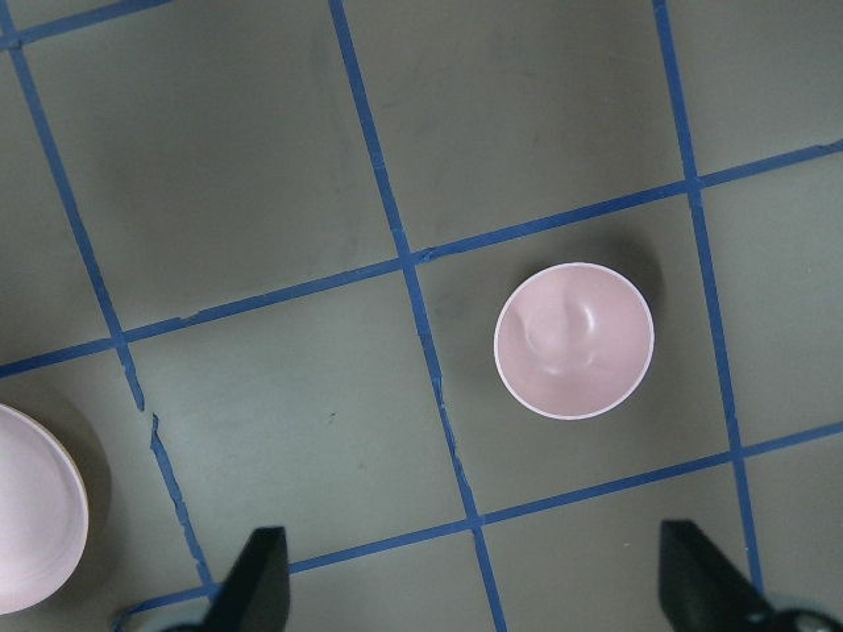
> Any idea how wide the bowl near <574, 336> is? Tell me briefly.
Around 119 millimetres across.
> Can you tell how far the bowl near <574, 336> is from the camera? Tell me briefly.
About 507 millimetres.
